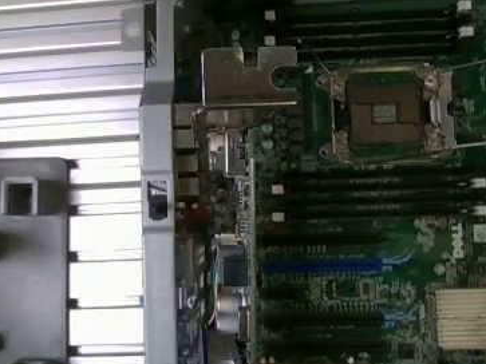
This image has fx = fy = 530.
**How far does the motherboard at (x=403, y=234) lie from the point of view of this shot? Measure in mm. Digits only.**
421

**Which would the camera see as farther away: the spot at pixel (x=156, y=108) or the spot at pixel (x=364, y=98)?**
spot at pixel (x=364, y=98)

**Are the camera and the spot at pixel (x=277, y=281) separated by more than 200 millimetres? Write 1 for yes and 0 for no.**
1

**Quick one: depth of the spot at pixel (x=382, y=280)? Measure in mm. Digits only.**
418

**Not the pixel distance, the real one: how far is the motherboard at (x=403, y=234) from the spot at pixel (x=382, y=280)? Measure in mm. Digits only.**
39

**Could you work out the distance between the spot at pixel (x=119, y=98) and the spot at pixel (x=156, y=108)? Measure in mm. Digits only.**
182

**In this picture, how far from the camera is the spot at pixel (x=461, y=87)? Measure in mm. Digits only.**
431

